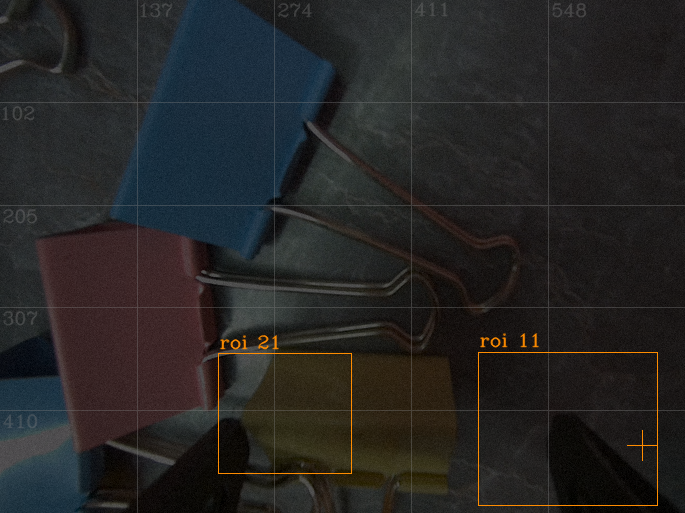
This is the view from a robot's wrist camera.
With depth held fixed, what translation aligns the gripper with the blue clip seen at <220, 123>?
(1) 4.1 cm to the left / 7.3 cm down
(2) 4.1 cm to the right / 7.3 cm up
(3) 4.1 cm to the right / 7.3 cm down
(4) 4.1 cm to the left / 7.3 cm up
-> (4) 4.1 cm to the left / 7.3 cm up
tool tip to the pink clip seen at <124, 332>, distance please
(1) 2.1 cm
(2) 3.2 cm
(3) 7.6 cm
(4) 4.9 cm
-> (3) 7.6 cm
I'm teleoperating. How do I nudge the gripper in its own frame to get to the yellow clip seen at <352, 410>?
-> 1.0 cm to the left / 1.5 cm up / 0.3 cm back
